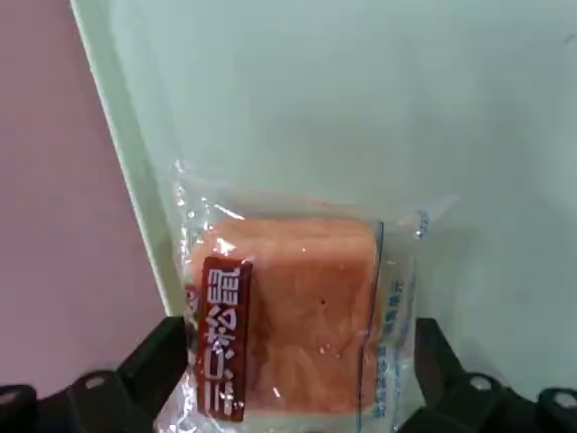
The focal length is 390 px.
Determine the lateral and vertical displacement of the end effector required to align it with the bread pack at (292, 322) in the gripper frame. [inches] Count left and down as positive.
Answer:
0.1, -0.2
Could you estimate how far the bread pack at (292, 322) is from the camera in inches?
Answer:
5.7
